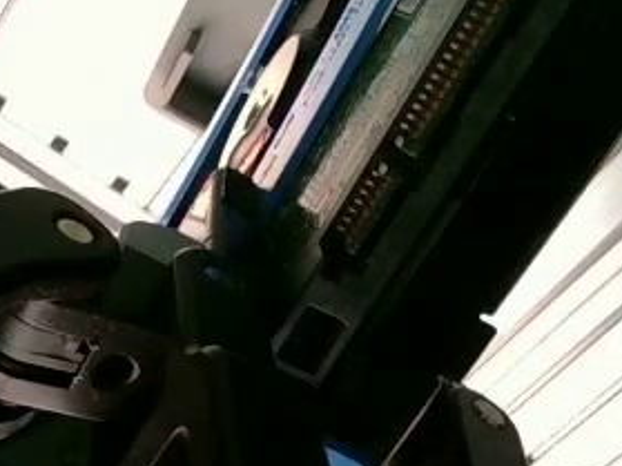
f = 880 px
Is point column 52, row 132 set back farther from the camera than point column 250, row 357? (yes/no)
Yes
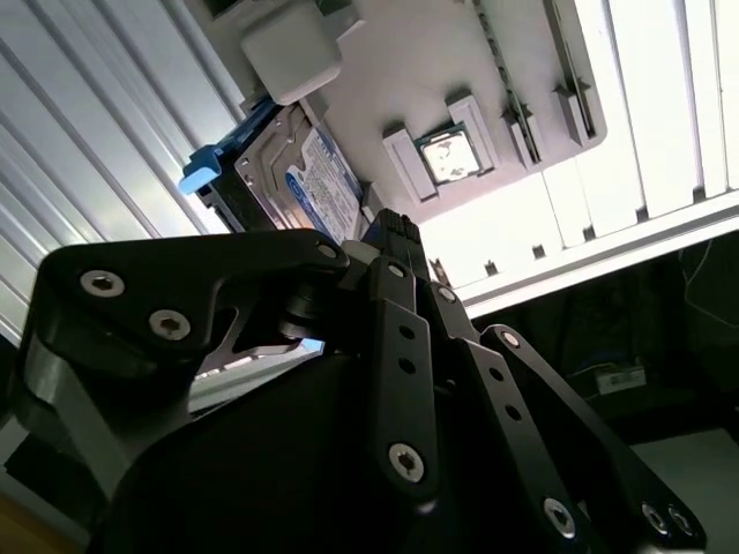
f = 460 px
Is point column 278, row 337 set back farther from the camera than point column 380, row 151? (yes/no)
No
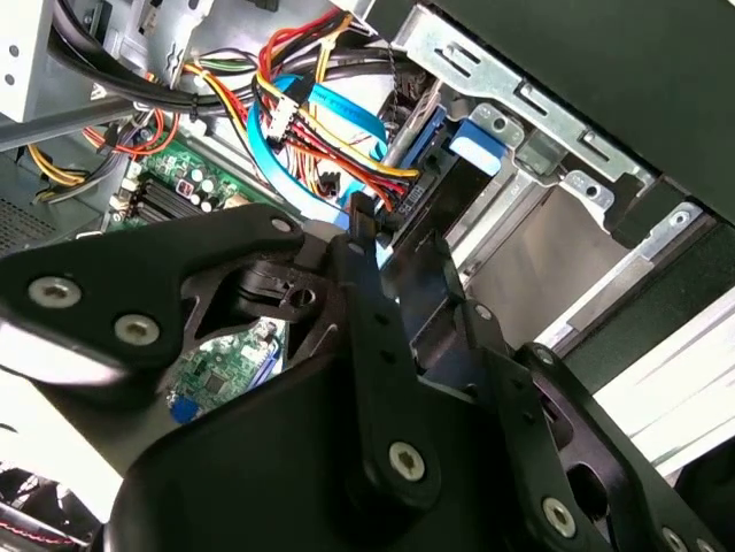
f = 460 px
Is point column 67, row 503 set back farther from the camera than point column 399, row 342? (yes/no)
Yes
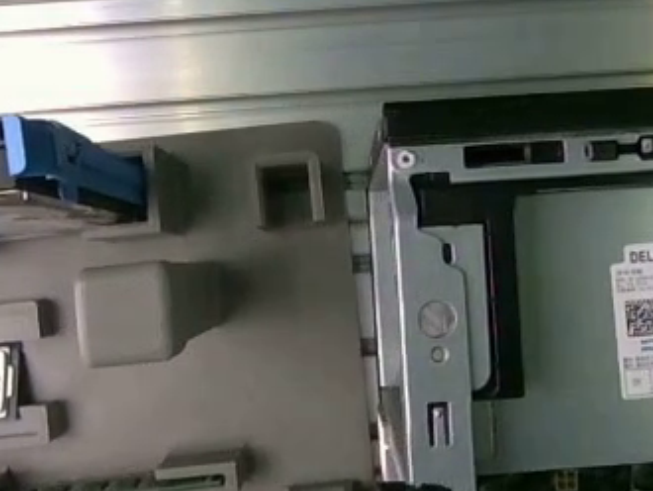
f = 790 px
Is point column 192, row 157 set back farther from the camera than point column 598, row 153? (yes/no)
Yes
